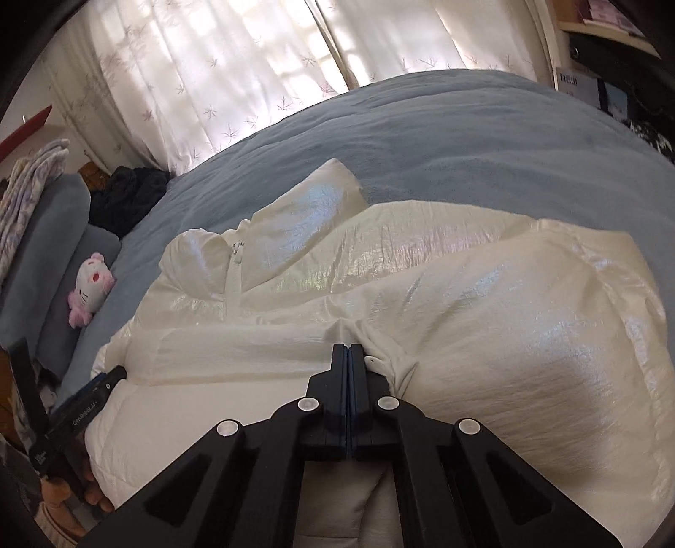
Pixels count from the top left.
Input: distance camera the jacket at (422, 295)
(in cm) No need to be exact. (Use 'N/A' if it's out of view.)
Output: The camera is 13 centimetres from the jacket at (422, 295).
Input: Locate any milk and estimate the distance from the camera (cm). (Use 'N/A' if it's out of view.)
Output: N/A
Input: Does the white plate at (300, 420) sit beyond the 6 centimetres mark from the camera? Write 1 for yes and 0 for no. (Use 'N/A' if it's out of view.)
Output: N/A
